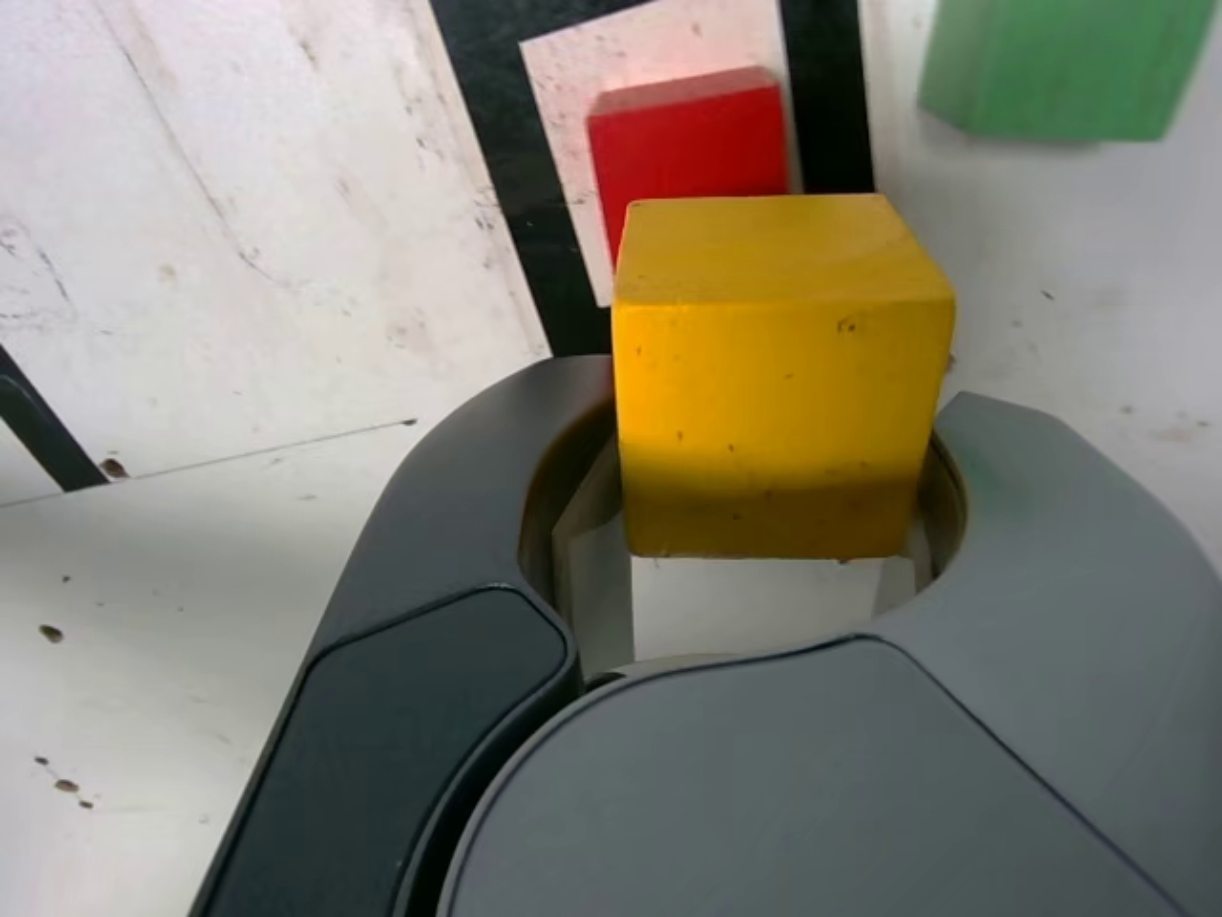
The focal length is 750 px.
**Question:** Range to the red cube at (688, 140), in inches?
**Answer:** 6.1 in

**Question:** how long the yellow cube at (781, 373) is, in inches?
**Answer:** 2.1 in

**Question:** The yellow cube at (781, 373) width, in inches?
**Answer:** 1.5 in

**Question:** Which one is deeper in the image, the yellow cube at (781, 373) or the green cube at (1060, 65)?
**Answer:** The green cube

